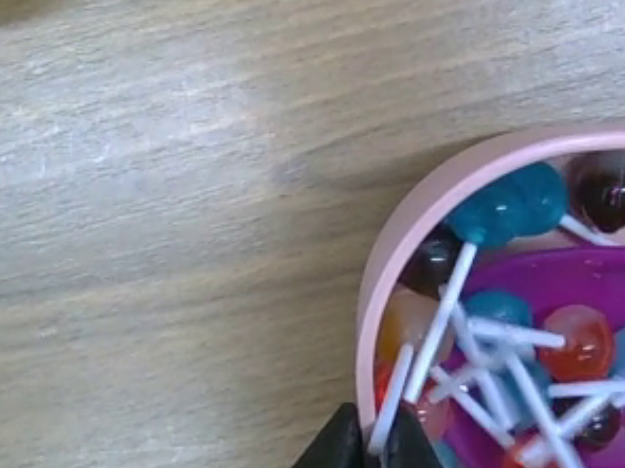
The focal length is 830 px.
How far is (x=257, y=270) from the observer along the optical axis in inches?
6.69

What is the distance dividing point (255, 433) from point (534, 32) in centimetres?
9.9

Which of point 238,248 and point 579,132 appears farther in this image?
point 238,248

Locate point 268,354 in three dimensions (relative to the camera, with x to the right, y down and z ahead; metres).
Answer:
(-0.009, 0.025, 0.173)

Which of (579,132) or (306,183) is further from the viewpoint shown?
(306,183)

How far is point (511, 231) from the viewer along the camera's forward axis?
0.146m

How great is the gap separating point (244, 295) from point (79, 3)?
0.062 metres

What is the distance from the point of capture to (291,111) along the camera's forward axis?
16.5 centimetres

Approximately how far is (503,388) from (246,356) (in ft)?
0.178

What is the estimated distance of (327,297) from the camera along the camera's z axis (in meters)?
0.171

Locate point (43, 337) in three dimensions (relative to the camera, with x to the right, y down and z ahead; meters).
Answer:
(-0.054, 0.021, 0.173)

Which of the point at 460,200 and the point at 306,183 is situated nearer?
the point at 460,200

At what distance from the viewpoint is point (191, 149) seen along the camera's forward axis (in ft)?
0.546

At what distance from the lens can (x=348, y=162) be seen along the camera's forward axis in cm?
16.6

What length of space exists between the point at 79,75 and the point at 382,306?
0.247 feet

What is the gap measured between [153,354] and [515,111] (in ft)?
0.289

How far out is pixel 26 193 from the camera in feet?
0.552

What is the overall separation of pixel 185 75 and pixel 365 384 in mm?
70

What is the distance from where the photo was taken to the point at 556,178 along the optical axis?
147 millimetres

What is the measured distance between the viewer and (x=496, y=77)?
0.163 m

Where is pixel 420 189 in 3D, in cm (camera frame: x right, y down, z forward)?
(2.0, -0.8, 15.3)
